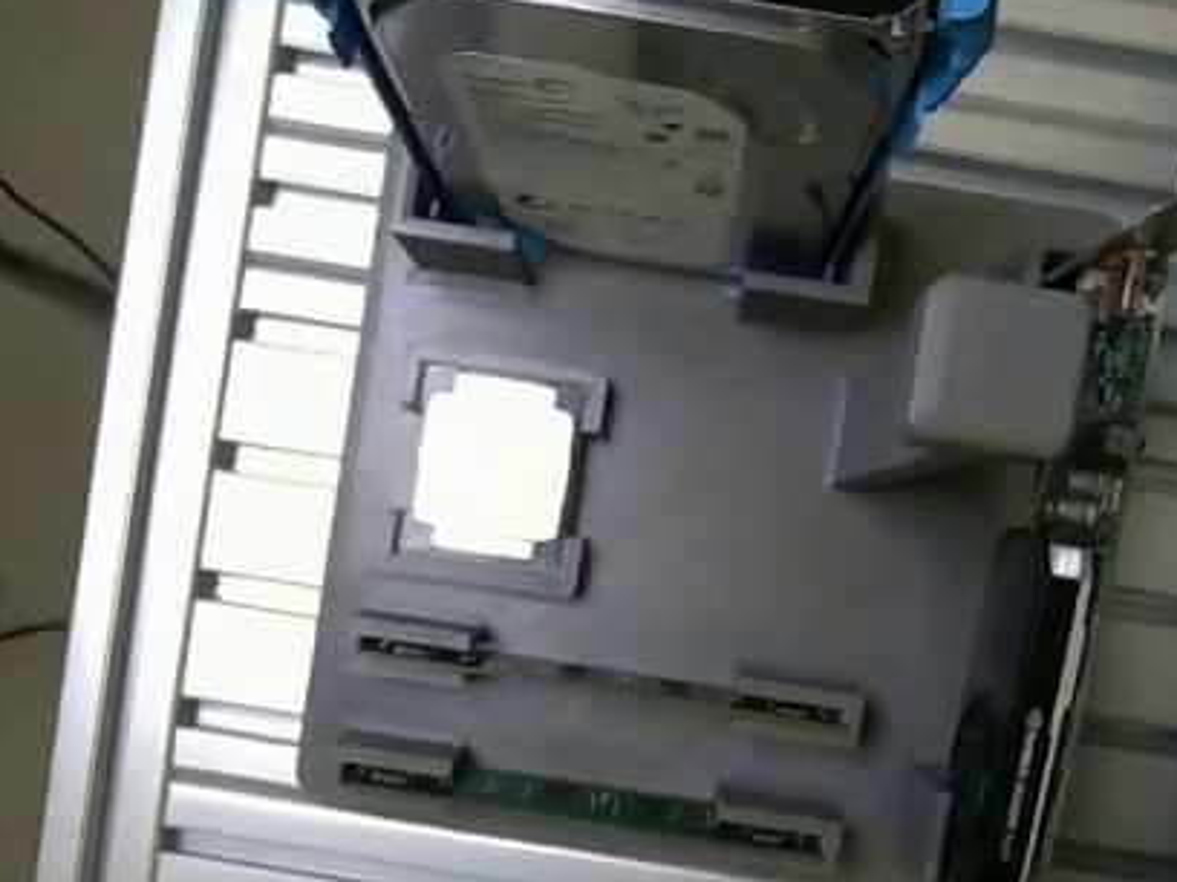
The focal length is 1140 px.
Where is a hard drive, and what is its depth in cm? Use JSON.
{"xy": [615, 73], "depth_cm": 20.8}
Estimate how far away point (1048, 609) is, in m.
0.260
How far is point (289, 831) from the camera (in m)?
0.347
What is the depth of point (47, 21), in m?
1.205
